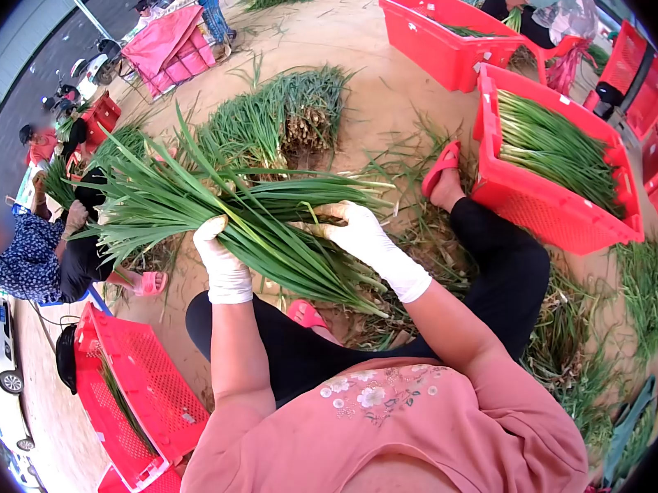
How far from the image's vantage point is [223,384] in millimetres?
307

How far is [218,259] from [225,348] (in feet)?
0.424

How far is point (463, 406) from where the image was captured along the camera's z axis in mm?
176

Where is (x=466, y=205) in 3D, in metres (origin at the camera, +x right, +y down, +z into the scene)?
(0.382, -0.113, 0.622)

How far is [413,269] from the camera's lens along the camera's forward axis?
335mm

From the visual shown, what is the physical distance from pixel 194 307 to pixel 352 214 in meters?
0.319

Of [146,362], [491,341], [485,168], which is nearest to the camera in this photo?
[491,341]

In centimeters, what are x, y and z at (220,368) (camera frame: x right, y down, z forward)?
(-15.8, 18.0, 31.5)

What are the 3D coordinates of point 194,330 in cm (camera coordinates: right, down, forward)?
(-23.6, 14.9, 38.5)

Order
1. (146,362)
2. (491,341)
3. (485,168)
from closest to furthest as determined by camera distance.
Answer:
(491,341), (485,168), (146,362)

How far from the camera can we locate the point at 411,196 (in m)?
0.756

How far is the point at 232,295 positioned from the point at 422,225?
58.4 cm

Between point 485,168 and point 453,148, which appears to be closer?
point 485,168

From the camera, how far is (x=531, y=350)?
1.667 feet

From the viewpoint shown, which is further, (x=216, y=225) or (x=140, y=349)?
(x=140, y=349)

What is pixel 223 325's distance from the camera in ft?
1.067

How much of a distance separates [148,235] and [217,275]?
0.123m

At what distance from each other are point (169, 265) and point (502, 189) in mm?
1160

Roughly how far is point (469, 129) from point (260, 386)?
3.379 ft

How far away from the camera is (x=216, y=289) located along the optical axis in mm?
328

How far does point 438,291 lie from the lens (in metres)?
0.322

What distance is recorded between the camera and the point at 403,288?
1.065ft

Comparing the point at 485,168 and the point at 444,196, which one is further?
the point at 444,196
